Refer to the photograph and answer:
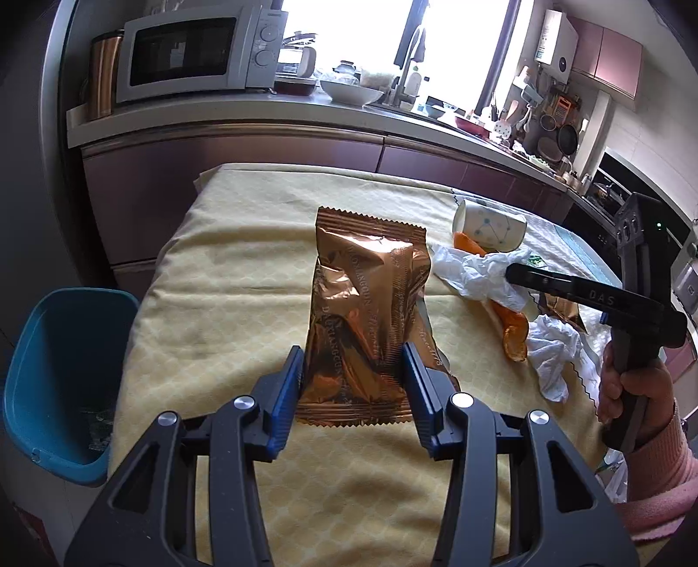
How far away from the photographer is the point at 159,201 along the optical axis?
0.452 metres

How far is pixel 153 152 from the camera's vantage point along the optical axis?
1.236 ft

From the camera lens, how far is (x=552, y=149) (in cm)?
141.8

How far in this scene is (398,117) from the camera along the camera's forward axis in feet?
1.950

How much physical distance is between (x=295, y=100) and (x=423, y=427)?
2.021 ft

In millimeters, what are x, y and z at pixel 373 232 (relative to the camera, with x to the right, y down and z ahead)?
(11, -26, 135)

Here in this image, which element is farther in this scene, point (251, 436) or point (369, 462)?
point (369, 462)

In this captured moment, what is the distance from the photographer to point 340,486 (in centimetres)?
10.4

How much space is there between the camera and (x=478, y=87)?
1.238 metres

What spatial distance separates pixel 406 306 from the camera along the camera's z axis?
0.125 meters

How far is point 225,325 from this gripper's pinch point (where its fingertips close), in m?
0.084

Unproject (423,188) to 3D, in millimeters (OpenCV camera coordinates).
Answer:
(117, -154, 411)

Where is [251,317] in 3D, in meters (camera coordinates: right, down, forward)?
(-0.065, 0.023, 0.165)

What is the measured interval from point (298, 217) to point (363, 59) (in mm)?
1150

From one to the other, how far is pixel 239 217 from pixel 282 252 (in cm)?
6.5

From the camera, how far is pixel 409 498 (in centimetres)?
10.3

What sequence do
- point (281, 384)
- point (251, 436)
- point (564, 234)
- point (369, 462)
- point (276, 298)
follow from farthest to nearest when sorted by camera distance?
1. point (564, 234)
2. point (276, 298)
3. point (369, 462)
4. point (281, 384)
5. point (251, 436)

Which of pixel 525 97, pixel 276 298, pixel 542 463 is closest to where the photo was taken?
pixel 542 463

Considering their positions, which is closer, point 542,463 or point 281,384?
point 542,463

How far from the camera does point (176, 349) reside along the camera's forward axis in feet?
0.435

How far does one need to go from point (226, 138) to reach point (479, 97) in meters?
1.658

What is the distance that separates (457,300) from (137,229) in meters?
0.647

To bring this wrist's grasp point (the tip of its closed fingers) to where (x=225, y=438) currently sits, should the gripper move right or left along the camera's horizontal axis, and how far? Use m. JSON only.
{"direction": "left", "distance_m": 0.034}

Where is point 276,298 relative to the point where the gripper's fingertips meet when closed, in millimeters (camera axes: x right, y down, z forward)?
(-52, -23, 52)

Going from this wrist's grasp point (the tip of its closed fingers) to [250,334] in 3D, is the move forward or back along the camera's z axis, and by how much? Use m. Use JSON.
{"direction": "forward", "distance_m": 0.025}

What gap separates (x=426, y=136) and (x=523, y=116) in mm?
1305

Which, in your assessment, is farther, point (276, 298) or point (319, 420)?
point (276, 298)
